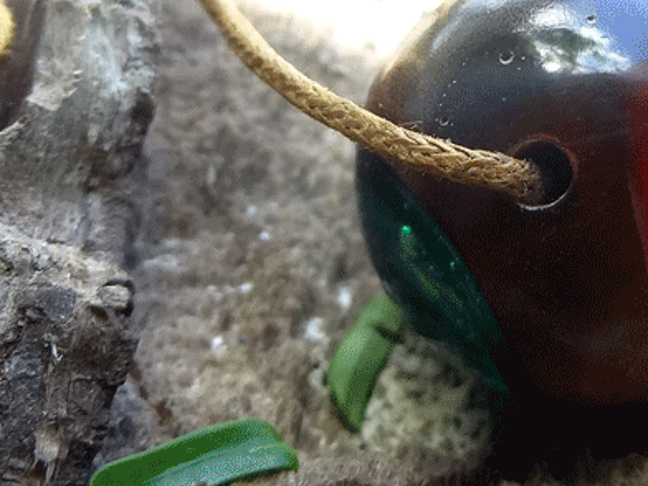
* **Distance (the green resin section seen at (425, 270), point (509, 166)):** 8 millimeters.
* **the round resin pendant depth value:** 77 millimeters.
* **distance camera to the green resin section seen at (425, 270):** 82 millimeters.
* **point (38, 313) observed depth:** 77 millimeters.
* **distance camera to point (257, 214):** 100 millimeters.
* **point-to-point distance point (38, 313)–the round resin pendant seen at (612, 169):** 28 millimeters.
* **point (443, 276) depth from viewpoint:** 81 millimeters.
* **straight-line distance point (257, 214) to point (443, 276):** 23 millimeters.
